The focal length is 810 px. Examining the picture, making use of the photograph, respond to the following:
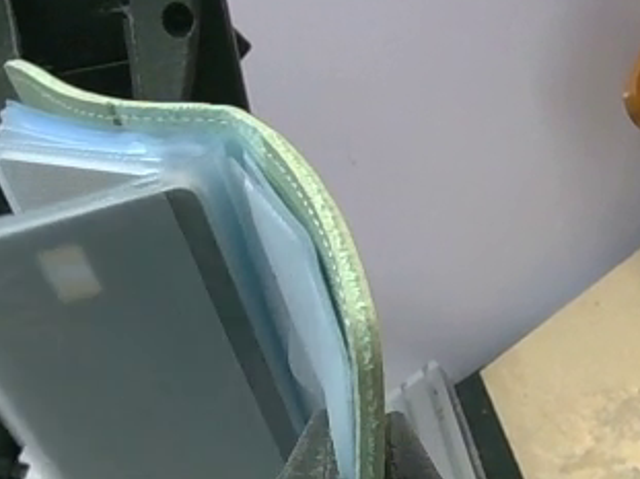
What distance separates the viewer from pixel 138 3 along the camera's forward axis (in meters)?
0.22

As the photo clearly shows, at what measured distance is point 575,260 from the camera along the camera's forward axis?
0.77 metres

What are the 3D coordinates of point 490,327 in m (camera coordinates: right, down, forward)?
(0.171, 0.088, 0.794)

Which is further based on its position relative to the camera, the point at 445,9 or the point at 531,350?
the point at 531,350

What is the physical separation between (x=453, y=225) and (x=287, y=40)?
221mm

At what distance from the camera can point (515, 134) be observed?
715mm

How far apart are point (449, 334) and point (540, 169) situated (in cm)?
18.3

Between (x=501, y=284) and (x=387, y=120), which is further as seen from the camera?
(x=501, y=284)

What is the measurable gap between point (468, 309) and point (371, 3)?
29.9 cm

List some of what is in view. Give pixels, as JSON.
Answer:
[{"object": "grey card", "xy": [97, 362]}]

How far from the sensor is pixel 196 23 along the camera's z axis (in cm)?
22.1

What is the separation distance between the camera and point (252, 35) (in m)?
0.67

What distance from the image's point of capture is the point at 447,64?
68.8 cm

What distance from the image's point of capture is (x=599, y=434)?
0.59m

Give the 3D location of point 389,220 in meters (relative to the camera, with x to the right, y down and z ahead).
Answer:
(0.064, -0.016, 0.743)

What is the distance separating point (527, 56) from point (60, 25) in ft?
1.73

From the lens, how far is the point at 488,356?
0.81 meters
